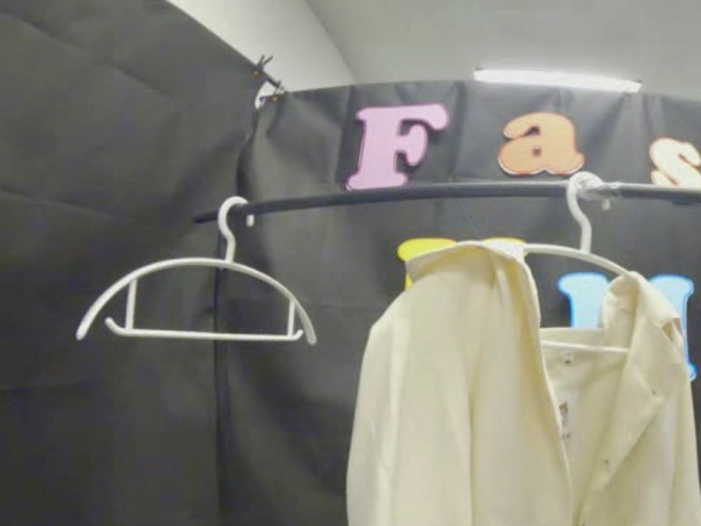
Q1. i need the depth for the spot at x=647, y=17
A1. 174 centimetres

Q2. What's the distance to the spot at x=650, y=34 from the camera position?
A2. 187 centimetres

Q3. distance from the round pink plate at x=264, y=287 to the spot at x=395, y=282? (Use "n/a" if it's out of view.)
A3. n/a

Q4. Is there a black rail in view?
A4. yes

